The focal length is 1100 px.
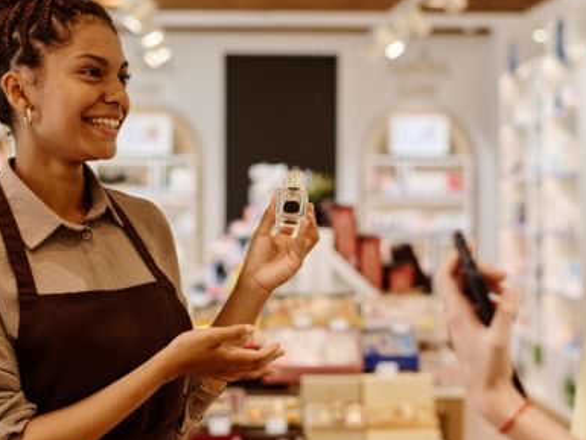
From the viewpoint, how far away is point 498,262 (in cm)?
1132

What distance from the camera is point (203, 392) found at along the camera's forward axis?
193 cm

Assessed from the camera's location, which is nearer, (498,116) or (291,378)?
(291,378)

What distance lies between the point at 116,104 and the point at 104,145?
68 millimetres

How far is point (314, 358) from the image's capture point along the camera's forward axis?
14.3ft

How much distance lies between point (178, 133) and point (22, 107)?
1058 centimetres

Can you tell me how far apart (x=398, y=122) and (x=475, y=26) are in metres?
1.37

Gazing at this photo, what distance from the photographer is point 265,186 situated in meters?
8.67

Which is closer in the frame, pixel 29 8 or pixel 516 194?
pixel 29 8

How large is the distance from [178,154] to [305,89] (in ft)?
5.25

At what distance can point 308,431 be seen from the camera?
401 cm

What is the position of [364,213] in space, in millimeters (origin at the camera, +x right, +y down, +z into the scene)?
(784, -67, 12064)

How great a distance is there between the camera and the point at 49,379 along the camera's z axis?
1.61 meters

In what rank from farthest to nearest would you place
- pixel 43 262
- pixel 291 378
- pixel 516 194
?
pixel 516 194 > pixel 291 378 > pixel 43 262

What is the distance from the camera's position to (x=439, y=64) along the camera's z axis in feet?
40.1

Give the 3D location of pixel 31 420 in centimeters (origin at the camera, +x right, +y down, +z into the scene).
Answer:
(-37, 29, 155)

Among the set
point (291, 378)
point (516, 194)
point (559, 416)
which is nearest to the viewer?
point (291, 378)

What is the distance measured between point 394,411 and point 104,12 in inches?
104

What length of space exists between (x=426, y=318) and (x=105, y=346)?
3.55 m

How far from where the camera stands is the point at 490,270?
4.05 feet

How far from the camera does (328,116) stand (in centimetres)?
1217

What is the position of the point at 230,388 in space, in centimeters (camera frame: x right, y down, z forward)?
(-24, 64, 418)
